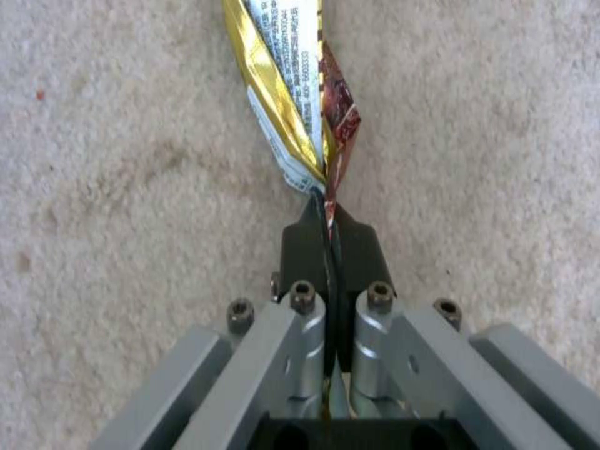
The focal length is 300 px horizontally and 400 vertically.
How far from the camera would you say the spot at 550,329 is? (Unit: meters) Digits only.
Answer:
0.139
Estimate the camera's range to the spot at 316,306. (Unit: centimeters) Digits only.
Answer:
9.2
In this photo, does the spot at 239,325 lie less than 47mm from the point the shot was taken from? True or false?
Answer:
False
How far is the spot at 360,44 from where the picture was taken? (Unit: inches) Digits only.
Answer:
5.6
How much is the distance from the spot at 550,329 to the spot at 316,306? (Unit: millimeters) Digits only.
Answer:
123
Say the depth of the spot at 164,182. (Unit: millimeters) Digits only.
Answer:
128
